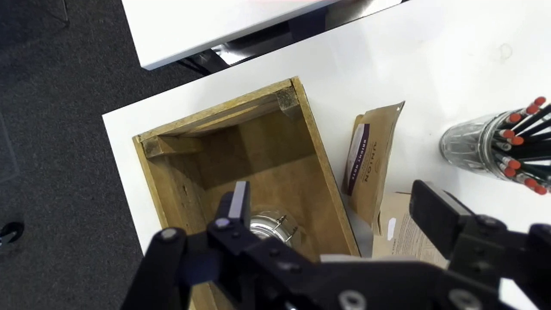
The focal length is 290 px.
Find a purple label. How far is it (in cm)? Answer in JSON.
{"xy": [358, 159], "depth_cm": 38.1}
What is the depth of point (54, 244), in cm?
143.9
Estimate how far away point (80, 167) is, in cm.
140.0
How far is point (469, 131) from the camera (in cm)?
34.9
